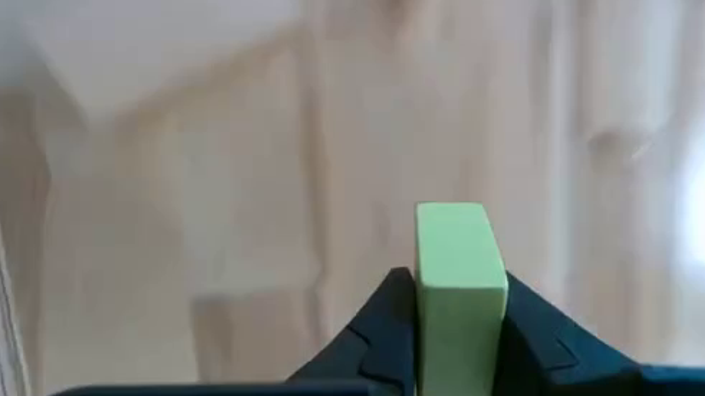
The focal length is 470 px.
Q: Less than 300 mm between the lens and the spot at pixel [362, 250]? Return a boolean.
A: True
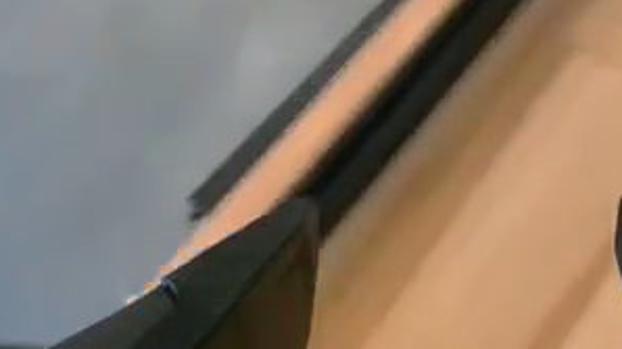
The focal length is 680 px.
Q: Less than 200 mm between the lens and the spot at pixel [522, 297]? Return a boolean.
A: False
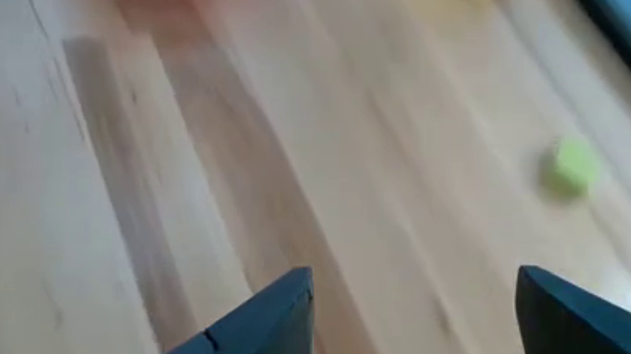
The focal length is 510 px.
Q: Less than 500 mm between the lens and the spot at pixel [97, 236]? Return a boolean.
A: True
